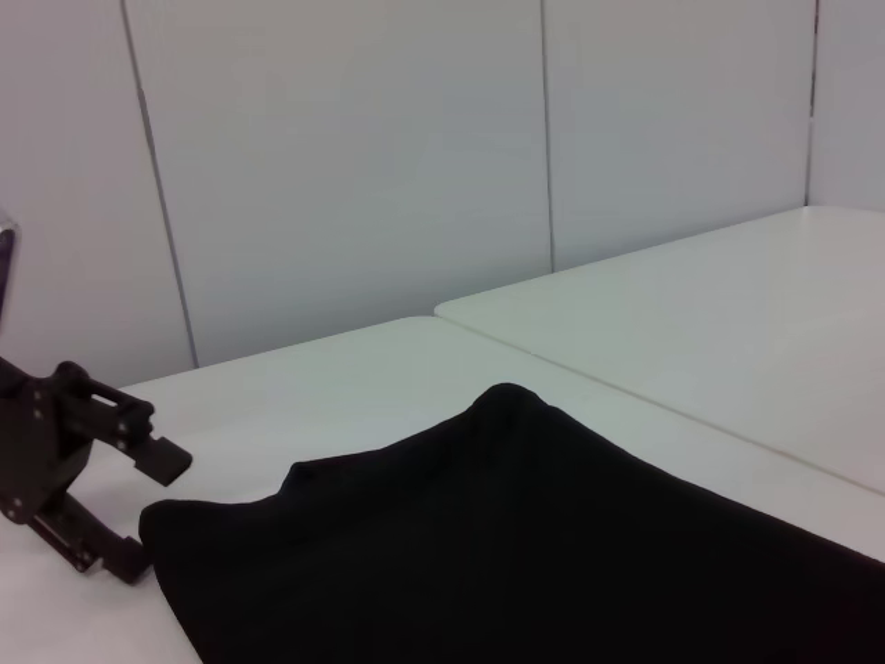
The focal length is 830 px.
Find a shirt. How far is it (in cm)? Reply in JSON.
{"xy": [553, 554], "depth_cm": 40.4}
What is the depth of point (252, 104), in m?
0.739
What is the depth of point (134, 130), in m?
0.702
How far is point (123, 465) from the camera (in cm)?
55.1
